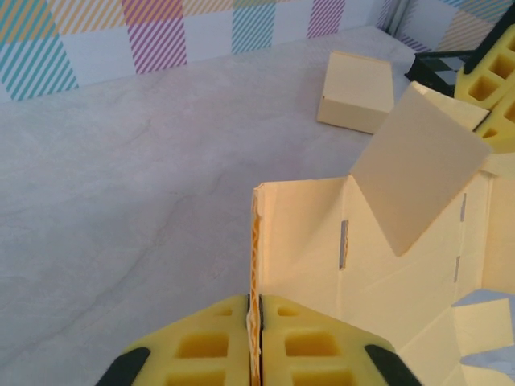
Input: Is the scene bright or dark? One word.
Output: Bright
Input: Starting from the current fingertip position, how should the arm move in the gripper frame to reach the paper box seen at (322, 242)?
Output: Right by 2.4 cm, then up by 0.7 cm, then forward by 2.7 cm.
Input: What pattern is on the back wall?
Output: It has colorful squares with diagonal stripes on a white background.
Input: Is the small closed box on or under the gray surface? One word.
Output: On
